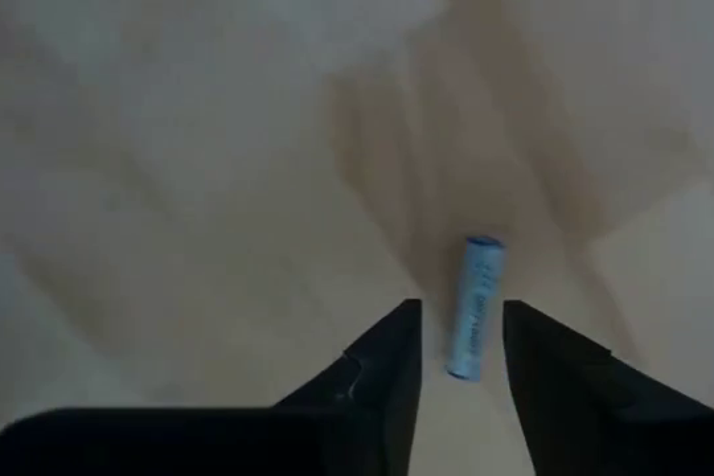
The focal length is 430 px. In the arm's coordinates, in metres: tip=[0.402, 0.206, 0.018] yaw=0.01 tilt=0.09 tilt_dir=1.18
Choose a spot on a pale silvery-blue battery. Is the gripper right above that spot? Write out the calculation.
Pale silvery-blue battery: at (474, 308)
Where the gripper would land: (452, 282)
Gap right in the image ≈ 0.006 m
Gap up in the image ≈ -0.007 m
Image right, in the arm's axes = (cos(yaw), sin(yaw)) = (cos(0.01), sin(0.01)) = (1.000, 0.010)
Image up, in the arm's axes = (-sin(yaw), cos(yaw)) = (-0.010, 1.000)
Move = gap right × image right + gap up × image up = 0.006 × (1.000, 0.010) + (-0.007) × (-0.010, 1.000) = (0.006, -0.007) m
Goal = tip + move = (0.402, 0.206) + (0.006, -0.007) = (0.408, 0.199) m
Length of the move = √(0.006² + (-0.007)²) = 0.009 m
Lined up (within 0.02 m)? 0.009 < 0.02, so yes
